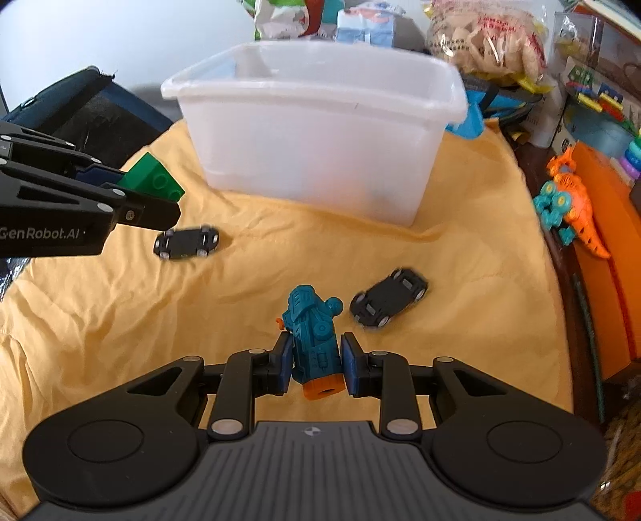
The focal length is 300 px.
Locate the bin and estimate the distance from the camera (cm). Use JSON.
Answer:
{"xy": [320, 132], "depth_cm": 19.7}

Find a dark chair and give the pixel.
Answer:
(80, 108)

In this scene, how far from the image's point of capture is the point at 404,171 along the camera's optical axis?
0.206 m

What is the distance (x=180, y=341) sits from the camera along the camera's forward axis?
0.214 metres

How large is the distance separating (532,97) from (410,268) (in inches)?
14.68

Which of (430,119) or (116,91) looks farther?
(116,91)

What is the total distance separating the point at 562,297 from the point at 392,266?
187mm

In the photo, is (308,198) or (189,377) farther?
(308,198)

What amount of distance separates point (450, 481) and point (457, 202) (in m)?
0.282

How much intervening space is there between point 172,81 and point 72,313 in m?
0.230

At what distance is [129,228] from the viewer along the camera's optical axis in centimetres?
26.5

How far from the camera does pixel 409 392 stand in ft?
0.233

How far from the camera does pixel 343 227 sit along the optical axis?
25.7 cm

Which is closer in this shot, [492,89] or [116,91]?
[492,89]

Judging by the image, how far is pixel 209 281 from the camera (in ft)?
0.806

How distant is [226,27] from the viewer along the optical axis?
51.7 centimetres

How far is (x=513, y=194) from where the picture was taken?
0.894ft

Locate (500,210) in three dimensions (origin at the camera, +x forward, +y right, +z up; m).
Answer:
(0.261, 0.184, 0.065)

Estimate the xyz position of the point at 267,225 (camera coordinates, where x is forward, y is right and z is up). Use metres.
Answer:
(0.260, -0.047, 0.043)
